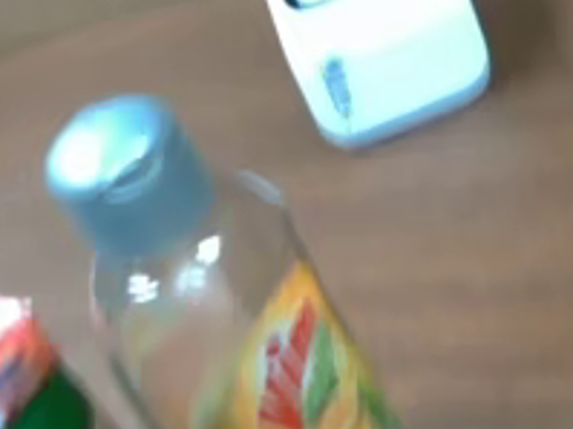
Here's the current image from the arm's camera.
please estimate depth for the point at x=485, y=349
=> ~33.0 centimetres
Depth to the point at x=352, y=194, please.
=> ~43.1 centimetres
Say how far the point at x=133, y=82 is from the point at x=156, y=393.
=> ~43.3 centimetres
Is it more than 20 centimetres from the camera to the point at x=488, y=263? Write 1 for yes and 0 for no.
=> 1
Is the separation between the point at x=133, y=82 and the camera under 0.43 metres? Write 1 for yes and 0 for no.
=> 0
